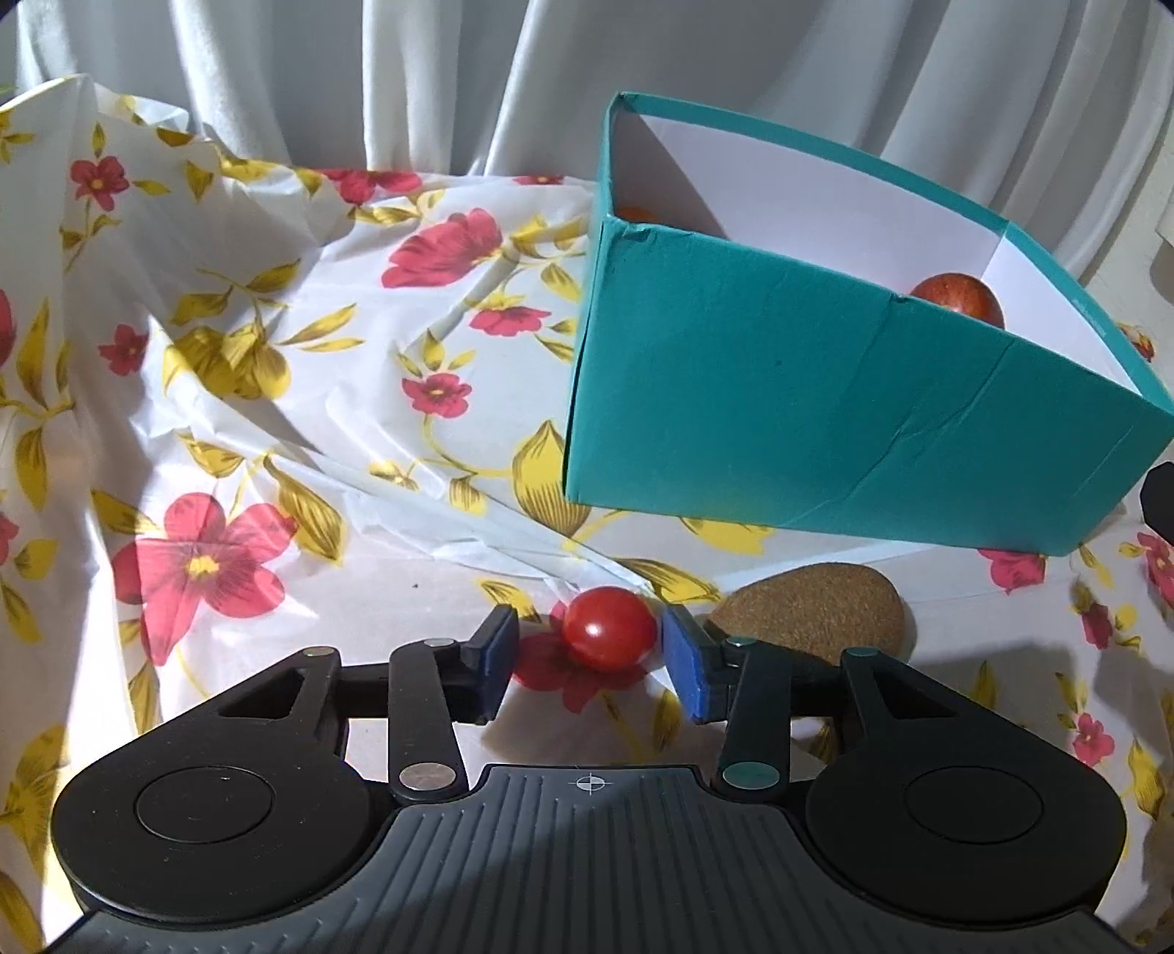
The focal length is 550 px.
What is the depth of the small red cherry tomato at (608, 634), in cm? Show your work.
Physical size ≈ 2.5 cm
Edge pixels: (608, 586), (608, 671)
Size in the image = 671 - 586 = 85 px
Depth = focal length * physical size / size in the image = 550 * 2.5 / 85 = 16.2 cm
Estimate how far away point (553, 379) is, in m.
0.246
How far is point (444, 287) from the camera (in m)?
0.284
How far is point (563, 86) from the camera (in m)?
0.325
